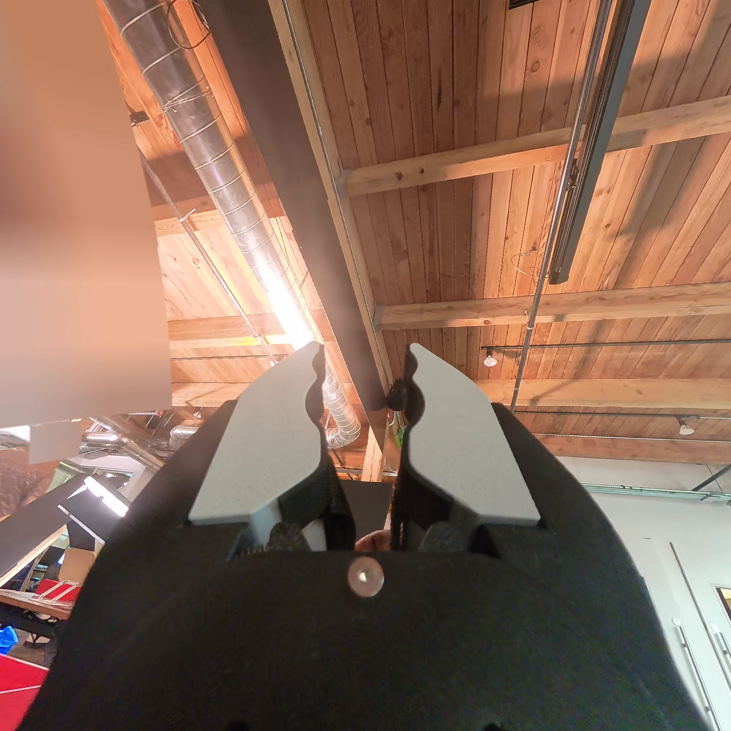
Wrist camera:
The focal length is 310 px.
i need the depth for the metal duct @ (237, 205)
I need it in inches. approx. 70 in
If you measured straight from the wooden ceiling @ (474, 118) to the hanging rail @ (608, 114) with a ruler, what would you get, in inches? approx. 29 in
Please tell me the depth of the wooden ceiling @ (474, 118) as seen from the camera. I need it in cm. approx. 191 cm
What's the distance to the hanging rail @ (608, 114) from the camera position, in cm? approx. 148 cm
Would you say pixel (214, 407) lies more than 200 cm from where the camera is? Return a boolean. true
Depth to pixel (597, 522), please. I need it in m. approx. 0.06 m
